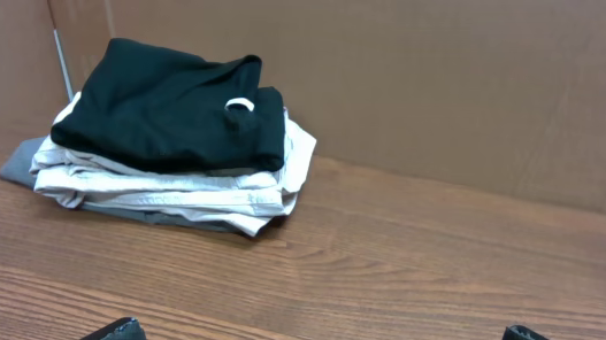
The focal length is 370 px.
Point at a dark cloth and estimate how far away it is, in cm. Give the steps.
Location: (151, 121)
Endpoints: (82, 98), (283, 124)
Span in pixels = sqrt((283 - 82)^2 + (124 - 98)^2) = 203 px
True span ≈ 21.2 cm
Depth = focal length * true span / span in pixels = 370 * 21.2 / 203 = 38.6 cm
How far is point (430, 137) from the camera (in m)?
0.58
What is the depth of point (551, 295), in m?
0.40
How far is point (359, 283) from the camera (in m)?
0.37
